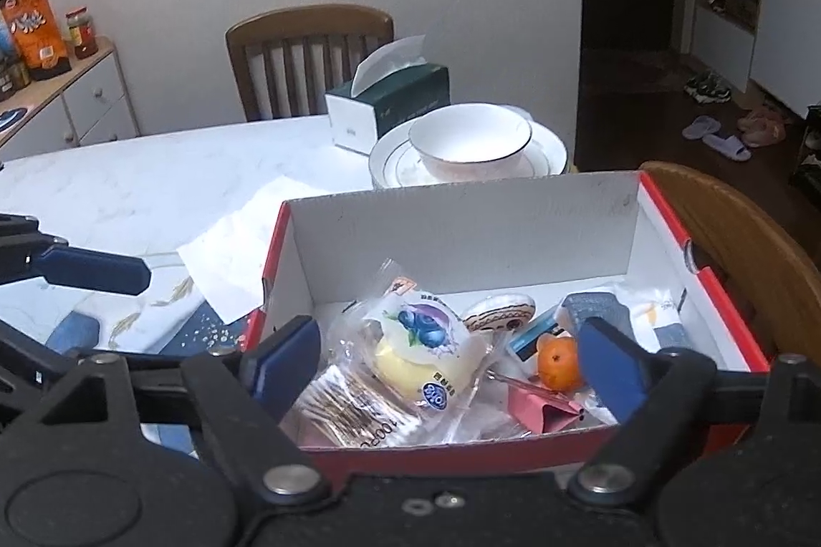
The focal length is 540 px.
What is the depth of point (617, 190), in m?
0.41
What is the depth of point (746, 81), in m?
2.39
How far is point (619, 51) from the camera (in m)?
3.04
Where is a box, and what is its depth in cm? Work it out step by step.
Pixel: (413, 92)
Edges: (331, 124), (449, 94)
Span in pixels = √((449 − 331)² + (124 − 94)²) = 122 px
Actual span ≈ 16.2 cm
Distance from the camera = focal length × actual span / span in pixels = 540 × 16.2 / 122 = 71.7 cm
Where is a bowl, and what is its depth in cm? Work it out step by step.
Pixel: (464, 140)
Edges: (411, 145), (531, 138)
Span in pixels = √((531 − 411)² + (145 − 138)²) = 120 px
Actual span ≈ 11.2 cm
Distance from the camera = focal length × actual span / span in pixels = 540 × 11.2 / 120 = 50.4 cm
